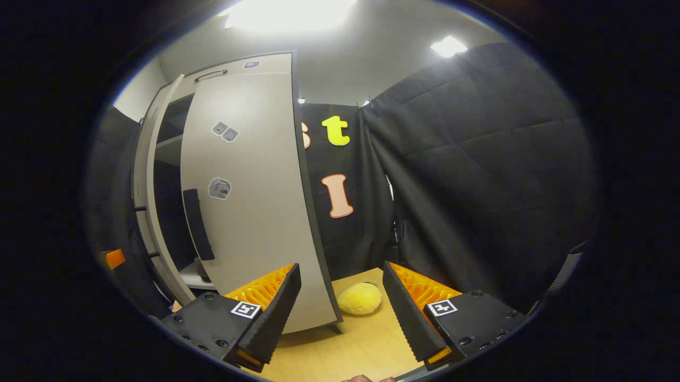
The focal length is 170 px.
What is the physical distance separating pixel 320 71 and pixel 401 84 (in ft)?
4.753

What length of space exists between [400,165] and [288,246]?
881 mm

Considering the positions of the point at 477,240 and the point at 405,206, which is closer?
the point at 477,240

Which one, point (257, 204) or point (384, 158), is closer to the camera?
point (257, 204)

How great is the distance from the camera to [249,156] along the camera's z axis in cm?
28.2

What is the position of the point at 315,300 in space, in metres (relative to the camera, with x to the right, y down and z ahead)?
(-0.061, 0.294, 0.336)

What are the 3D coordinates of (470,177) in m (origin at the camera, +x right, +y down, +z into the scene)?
(0.565, -0.087, 0.574)

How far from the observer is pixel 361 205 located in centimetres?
117.3

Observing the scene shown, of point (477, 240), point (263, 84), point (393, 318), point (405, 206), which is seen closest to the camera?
point (263, 84)

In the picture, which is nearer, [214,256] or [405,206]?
[214,256]

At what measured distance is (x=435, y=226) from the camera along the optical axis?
78.6cm

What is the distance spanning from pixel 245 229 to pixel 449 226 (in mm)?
860

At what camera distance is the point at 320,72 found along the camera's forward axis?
64.24 inches

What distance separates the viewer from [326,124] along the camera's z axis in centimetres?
114.0

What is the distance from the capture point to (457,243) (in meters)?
0.663

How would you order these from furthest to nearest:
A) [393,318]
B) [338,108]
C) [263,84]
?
[338,108]
[393,318]
[263,84]

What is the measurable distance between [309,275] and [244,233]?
0.572 ft

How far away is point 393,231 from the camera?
109.0 cm

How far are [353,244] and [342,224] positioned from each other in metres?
0.183

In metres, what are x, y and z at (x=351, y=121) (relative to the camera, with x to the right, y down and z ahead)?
(0.086, -0.663, 1.227)

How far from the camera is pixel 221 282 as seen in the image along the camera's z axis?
0.758ft

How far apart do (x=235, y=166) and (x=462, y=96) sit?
0.907 meters

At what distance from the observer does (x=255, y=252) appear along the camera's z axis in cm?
28.0
